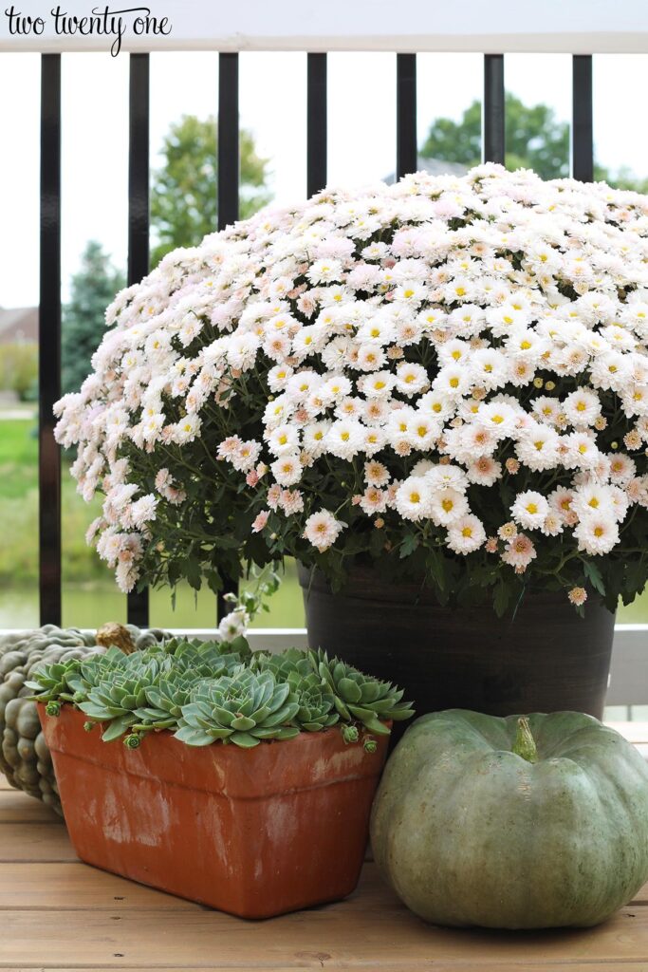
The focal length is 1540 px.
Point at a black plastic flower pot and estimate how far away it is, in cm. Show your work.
Location: (466, 646)
Edges: (308, 617), (608, 673)
Size in the image = √((608 - 308)² + (673 - 617)²) = 305 px
True size ≈ 30.2 cm
Depth = focal length · true size / size in the image = 1540 · 30.2 / 305 = 152.5 cm
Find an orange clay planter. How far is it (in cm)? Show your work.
Location: (218, 813)
Edges: (58, 790), (364, 833)
Size in the image = √((364 - 58)² + (833 - 790)²) = 309 px
True size ≈ 27.6 cm
Depth = focal length · true size / size in the image = 1540 · 27.6 / 309 = 137.6 cm
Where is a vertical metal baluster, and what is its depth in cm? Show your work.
Location: (139, 230)
Edges: (139, 54), (139, 626)
Size in the image = 626 - 54 = 572 px
True size ≈ 72.2 cm
Depth = focal length · true size / size in the image = 1540 · 72.2 / 572 = 194.4 cm
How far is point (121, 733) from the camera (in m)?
1.387
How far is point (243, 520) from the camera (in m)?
1.477
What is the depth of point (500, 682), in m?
1.514
